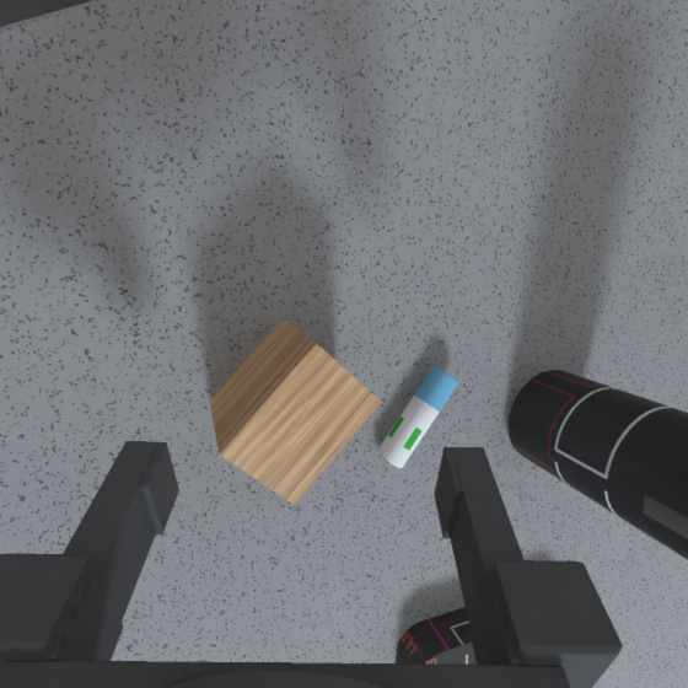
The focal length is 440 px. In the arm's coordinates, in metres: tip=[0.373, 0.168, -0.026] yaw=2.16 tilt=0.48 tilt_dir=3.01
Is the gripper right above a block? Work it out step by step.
Block: at (289, 412)
Going straight down, the gripper lands at: (298, 454)
Gap right in the image ≈ -0.003 m
Gap up in the image ≈ 0.015 m
Image right, in the arm's axes = (cos(yaw), sin(yaw)) = (cos(2.16), sin(2.16)) = (-0.556, 0.831)
Image up, in the arm's axes = (-sin(yaw), cos(yaw)) = (-0.831, -0.556)
Move = gap right × image right + gap up × image up = -0.003 × (-0.556, 0.831) + 0.015 × (-0.831, -0.556) = (-0.011, -0.011) m
New position = tip + move = (0.373, 0.168) + (-0.011, -0.011) = (0.362, 0.157) m
Distance to move = √((-0.011)² + (-0.011)²) = 0.016 m
Lined up (within 0.02 m)? 0.016 < 0.02, so yes
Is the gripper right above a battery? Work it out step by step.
Battery: at (417, 417)
Going straight down, the gripper lands at: (298, 454)
Gap right in the image ≈ 0.067 m
Gap up in the image ≈ -0.008 m (as if seen from straight overhead; perspective puts the point's pixel above the landing spot)
Image right, in the arm's axes = (cos(yaw), sin(yaw)) = (cos(2.16), sin(2.16)) = (-0.556, 0.831)
Image up, in the arm's axes = (-sin(yaw), cos(yaw)) = (-0.831, -0.556)
Move = gap right × image right + gap up × image up = 0.067 × (-0.556, 0.831) + (-0.008) × (-0.831, -0.556) = (-0.031, 0.060) m
New position = tip + move = (0.373, 0.168) + (-0.031, 0.060) = (0.342, 0.228) m
Distance to move = √((-0.031)² + 0.060²) = 0.068 m
Lined up (within 0.02 m)? 0.068 ≥ 0.02, so no
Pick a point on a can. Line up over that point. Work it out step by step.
Can: at (608, 450)
Going straight down, the gripper lands at: (298, 454)
Gap right in the image ≈ 0.129 m
Gap up in the image ≈ -0.012 m
Image right, in the arm's axes = (cos(yaw), sin(yaw)) = (cos(2.16), sin(2.16)) = (-0.556, 0.831)
Image up, in the arm's axes = (-sin(yaw), cos(yaw)) = (-0.831, -0.556)
Move = gap right × image right + gap up × image up = 0.129 × (-0.556, 0.831) + (-0.012) × (-0.831, -0.556) = (-0.062, 0.114) m
New position = tip + move = (0.373, 0.168) + (-0.062, 0.114) = (0.311, 0.282) m
Distance to move = √((-0.062)² + 0.114²) = 0.130 m
Lined up already (within 0.02 m)? 0.130 ≥ 0.02, so no
